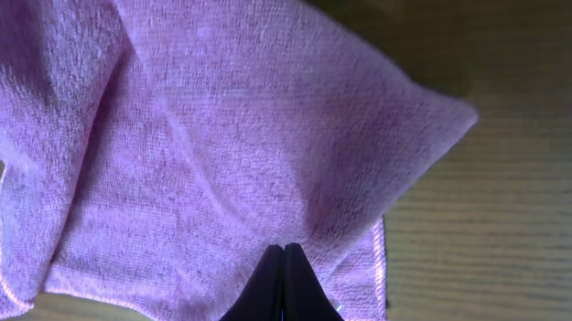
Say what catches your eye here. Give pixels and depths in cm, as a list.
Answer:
- cloth (202, 152): 14.0 cm

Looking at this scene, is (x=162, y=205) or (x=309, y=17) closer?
(x=309, y=17)

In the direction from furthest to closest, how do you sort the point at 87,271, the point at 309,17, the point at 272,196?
the point at 87,271, the point at 272,196, the point at 309,17

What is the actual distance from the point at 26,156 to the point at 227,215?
9.6 cm

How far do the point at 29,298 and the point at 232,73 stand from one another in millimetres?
184

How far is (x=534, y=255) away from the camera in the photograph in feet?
0.439

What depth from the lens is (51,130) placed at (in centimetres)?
13.0

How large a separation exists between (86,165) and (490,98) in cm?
19.2

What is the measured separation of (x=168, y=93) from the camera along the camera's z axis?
13.3 cm

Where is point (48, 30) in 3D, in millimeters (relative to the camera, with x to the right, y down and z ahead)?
(-96, -53, 118)

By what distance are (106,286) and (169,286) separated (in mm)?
41

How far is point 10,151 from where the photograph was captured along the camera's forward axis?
13.3cm

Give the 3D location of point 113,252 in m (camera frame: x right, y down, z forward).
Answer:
(-0.099, 0.053, 0.168)

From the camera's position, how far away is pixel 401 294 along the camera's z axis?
150mm

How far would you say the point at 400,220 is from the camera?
0.458ft

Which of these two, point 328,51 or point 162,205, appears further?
point 162,205

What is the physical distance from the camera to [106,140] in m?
0.148

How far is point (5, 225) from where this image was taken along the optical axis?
0.154 metres
